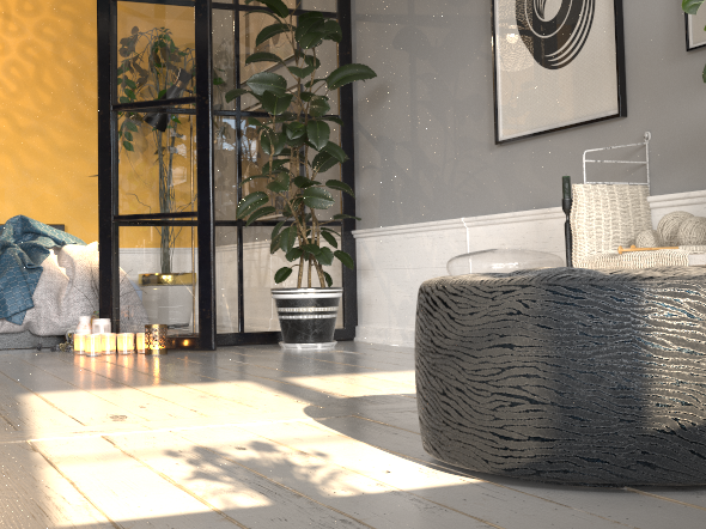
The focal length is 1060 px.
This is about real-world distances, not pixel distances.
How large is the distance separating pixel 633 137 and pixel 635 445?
226 cm

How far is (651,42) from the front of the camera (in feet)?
11.9

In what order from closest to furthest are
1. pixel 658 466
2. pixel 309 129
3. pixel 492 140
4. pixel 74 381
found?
1. pixel 658 466
2. pixel 74 381
3. pixel 492 140
4. pixel 309 129

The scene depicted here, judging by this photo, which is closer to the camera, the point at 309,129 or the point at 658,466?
the point at 658,466

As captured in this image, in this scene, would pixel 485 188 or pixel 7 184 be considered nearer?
pixel 485 188

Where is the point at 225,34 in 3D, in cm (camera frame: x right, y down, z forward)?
(-67, -122, 551)

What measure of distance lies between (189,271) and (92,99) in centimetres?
328

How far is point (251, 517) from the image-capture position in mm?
1554

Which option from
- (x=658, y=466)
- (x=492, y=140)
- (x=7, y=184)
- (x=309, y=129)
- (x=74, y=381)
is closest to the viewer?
(x=658, y=466)

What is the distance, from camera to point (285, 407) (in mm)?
2844

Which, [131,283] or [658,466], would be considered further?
[131,283]

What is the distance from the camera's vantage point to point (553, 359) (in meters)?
1.68

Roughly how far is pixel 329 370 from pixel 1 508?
2346 mm

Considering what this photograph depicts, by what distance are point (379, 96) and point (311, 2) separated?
699 mm

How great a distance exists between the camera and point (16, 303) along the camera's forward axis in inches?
211

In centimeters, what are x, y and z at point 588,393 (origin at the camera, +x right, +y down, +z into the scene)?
(36, 20, 166)

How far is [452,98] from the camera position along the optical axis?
483 centimetres

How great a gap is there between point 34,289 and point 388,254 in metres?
1.84

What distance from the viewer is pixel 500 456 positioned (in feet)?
5.72

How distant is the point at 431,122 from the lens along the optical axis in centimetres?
502

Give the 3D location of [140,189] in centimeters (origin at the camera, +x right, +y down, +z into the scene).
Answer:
(-104, -37, 516)

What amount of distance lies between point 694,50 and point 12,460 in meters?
2.47

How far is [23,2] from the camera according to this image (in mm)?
7643
